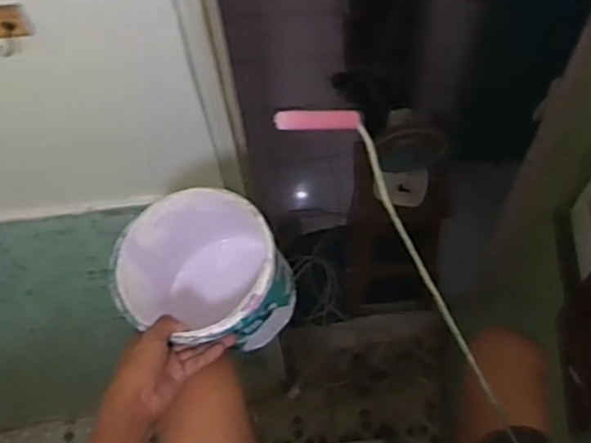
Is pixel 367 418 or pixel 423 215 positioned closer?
pixel 423 215

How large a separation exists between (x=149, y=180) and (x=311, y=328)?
1.677m

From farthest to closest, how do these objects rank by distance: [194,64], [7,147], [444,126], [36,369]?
[444,126] → [36,369] → [7,147] → [194,64]

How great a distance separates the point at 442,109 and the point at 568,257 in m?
1.541

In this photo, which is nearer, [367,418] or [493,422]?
[493,422]

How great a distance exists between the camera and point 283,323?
810 mm

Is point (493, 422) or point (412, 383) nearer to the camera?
point (493, 422)

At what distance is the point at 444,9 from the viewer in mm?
2357

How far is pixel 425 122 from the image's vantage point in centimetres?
266.4

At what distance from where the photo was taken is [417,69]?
262.4 centimetres

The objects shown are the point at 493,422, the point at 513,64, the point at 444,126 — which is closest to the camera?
the point at 493,422

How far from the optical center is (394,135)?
1.903m

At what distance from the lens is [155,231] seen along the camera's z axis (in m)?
0.766

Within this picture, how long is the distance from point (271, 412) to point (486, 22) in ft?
5.396

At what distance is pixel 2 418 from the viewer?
2.319m

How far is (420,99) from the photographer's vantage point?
2665 millimetres

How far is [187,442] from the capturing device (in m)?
0.661

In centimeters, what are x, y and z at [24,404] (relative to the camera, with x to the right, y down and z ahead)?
(-89.9, 62.3, 234.0)

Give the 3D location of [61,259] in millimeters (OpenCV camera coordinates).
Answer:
(-452, 76, 1356)

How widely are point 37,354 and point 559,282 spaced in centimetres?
181.2

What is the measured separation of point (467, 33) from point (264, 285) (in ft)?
6.124

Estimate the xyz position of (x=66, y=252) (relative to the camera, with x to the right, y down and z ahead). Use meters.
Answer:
(-0.439, 0.061, 1.343)

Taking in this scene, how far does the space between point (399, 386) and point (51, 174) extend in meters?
1.656
